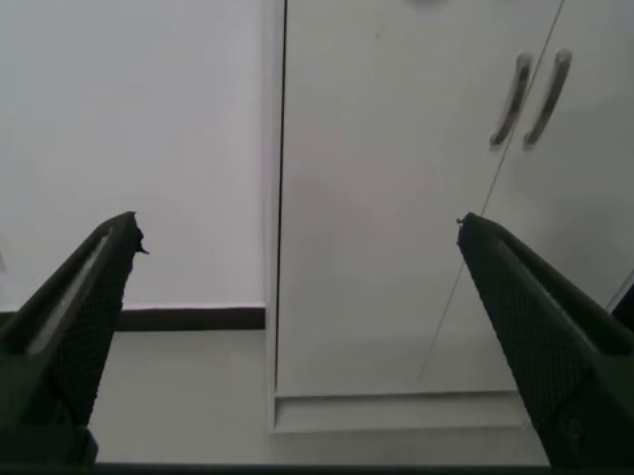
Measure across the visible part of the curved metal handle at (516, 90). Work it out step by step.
True span ≈ 7.9 cm
Opposite edges: (498, 146), (529, 53)
Apparent span = √((529 − 498)² + (146 − 53)²) = 98 px
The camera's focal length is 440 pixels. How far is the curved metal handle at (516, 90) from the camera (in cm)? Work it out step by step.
Distance from the camera = focal length × true span ÷ apparent span = 440 × 7.9 ÷ 98 = 35.5 cm
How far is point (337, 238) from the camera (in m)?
0.453
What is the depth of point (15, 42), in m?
0.542
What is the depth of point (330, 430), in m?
0.721
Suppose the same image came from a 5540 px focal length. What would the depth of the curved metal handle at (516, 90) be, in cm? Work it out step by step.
Distance from the camera = focal length × true span ÷ apparent span = 5540 × 7.9 ÷ 98 = 446.6 cm
